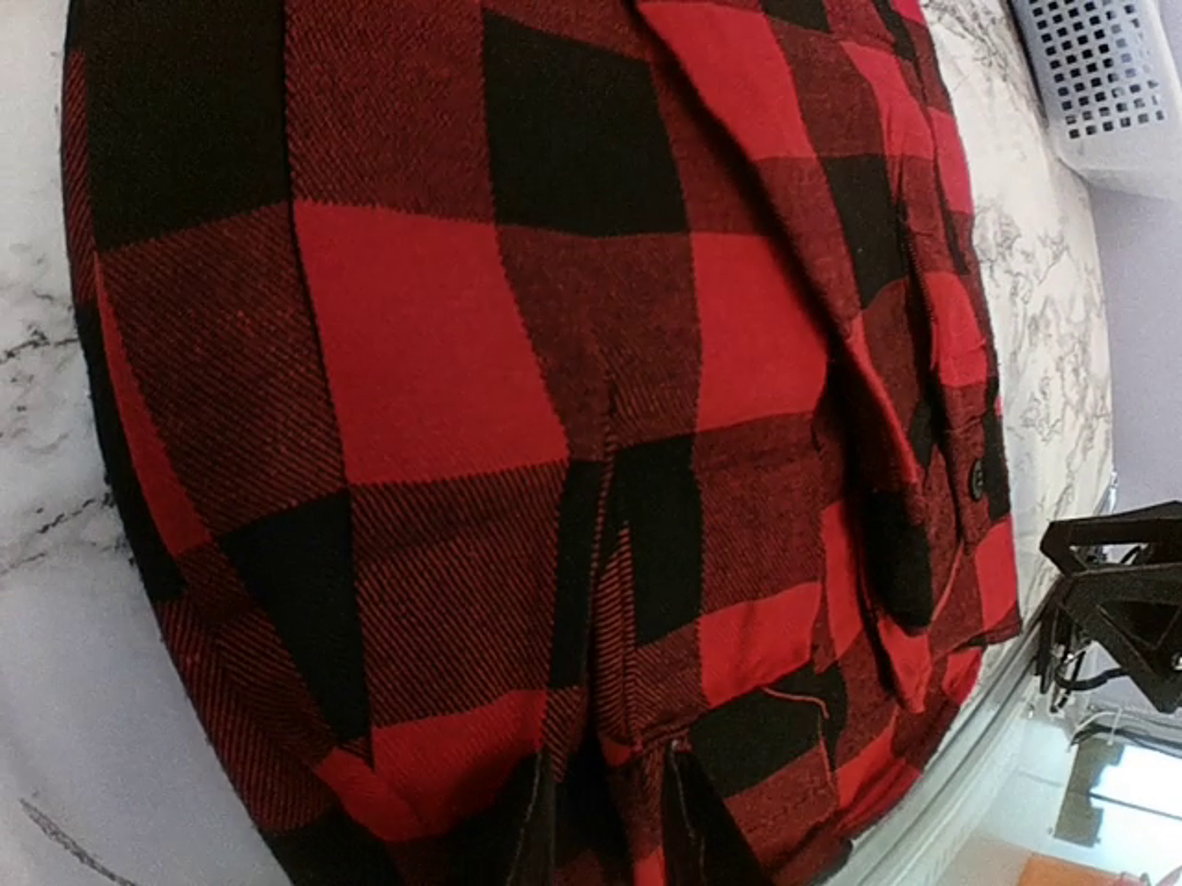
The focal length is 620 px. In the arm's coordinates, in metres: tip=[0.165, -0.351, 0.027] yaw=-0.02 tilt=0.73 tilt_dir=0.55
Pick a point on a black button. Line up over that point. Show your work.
Black button: at (979, 466)
Going straight down, the gripper lands at: (581, 760)
Offset right in the image ≈ 0.141 m
Offset up in the image ≈ 0.043 m
Image right, in the arm's axes = (cos(yaw), sin(yaw)) = (cos(-0.02), sin(-0.02)) = (1.000, -0.020)
Image up, in the arm's axes = (-sin(yaw), cos(yaw)) = (0.020, 1.000)
Move = offset right × image right + offset up × image up = 0.141 × (1.000, -0.020) + 0.043 × (0.020, 1.000) = (0.142, 0.040) m
Target = tip + move = (0.165, -0.351) + (0.142, 0.040) = (0.307, -0.311) m
Length of the move = √(0.142² + 0.040²) = 0.148 m
Lined up before the move (within 0.02 m)? 0.148 ≥ 0.02, so no
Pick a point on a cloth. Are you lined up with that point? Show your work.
Cloth: at (543, 364)
Going straight down, the gripper lands at: (581, 760)
Offset right in the image ≈ -0.006 m
Offset up in the image ≈ 0.067 m
Image right, in the arm's axes = (cos(yaw), sin(yaw)) = (cos(-0.02), sin(-0.02)) = (1.000, -0.020)
Image up, in the arm's axes = (-sin(yaw), cos(yaw)) = (0.020, 1.000)
Move = offset right × image right + offset up × image up = -0.006 × (1.000, -0.020) + 0.067 × (0.020, 1.000) = (-0.005, 0.067) m
Target = tip + move = (0.165, -0.351) + (-0.005, 0.067) = (0.160, -0.284) m
Length of the move = √((-0.005)² + 0.067²) = 0.067 m
Lined up (within 0.02 m)? 0.067 ≥ 0.02, so no
